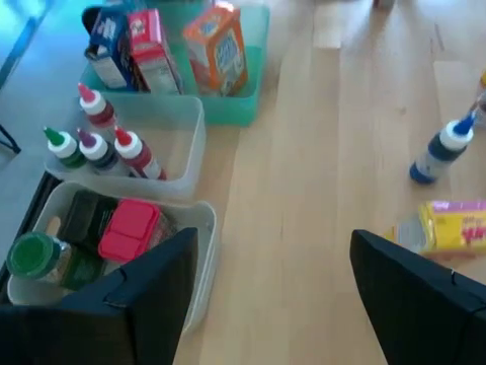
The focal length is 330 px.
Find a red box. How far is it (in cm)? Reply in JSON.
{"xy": [151, 54], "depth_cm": 40.1}
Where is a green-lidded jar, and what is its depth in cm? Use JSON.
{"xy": [45, 260], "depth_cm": 30.3}
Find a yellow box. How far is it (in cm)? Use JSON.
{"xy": [457, 231], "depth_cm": 26.6}
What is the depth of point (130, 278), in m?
0.070
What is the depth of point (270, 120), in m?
0.483
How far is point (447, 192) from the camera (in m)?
0.412
